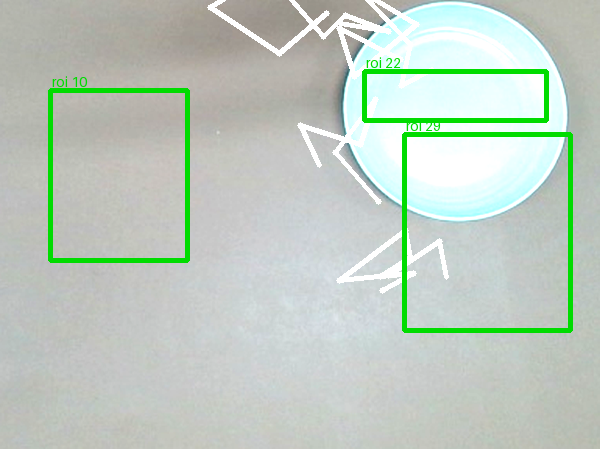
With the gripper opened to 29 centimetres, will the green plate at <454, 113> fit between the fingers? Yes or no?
Yes
